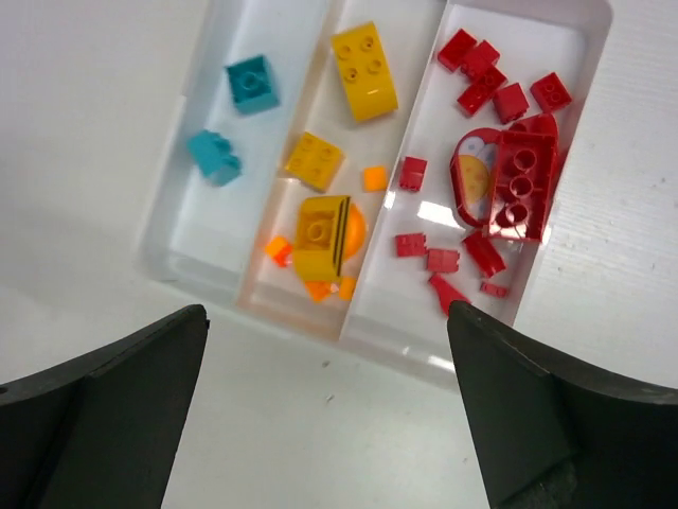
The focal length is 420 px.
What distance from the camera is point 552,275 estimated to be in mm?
294

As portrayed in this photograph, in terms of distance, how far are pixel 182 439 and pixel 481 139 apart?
32.8cm

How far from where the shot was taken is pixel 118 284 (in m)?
0.36

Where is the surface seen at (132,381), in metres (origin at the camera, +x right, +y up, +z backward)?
(-0.049, -0.029, -0.097)

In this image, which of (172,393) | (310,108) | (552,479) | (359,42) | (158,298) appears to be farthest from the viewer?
(158,298)

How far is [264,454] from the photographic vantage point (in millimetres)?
333

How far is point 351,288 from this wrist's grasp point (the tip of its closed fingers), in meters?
0.15

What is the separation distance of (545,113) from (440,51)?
84 mm

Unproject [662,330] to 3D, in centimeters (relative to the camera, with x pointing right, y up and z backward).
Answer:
(21.9, -4.9, -28.1)

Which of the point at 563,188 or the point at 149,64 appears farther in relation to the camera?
the point at 149,64

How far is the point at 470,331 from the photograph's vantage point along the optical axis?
0.405 feet

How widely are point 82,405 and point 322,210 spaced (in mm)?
223

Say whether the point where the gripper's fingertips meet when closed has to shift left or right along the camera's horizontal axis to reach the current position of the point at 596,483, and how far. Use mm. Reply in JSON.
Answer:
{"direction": "right", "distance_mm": 46}

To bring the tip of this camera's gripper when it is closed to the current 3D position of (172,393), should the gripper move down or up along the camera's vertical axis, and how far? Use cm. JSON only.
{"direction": "down", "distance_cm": 2.0}

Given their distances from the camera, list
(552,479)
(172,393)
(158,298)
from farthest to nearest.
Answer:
(158,298), (172,393), (552,479)

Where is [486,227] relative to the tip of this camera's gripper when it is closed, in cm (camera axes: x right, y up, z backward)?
(9.5, 3.8, -10.8)

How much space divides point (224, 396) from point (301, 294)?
0.11 metres

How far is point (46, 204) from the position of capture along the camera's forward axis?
36.9cm

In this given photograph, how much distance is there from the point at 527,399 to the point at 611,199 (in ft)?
0.85

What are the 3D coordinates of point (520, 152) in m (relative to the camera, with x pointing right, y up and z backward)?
(0.106, 0.062, -0.245)

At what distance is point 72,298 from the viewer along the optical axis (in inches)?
14.35

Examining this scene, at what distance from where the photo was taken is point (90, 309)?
361 millimetres

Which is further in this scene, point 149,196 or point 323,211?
point 149,196

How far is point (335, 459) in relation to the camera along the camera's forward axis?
0.32 meters

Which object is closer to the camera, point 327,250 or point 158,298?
point 327,250

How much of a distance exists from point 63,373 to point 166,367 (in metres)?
0.03

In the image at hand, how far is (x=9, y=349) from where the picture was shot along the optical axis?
1.237 feet
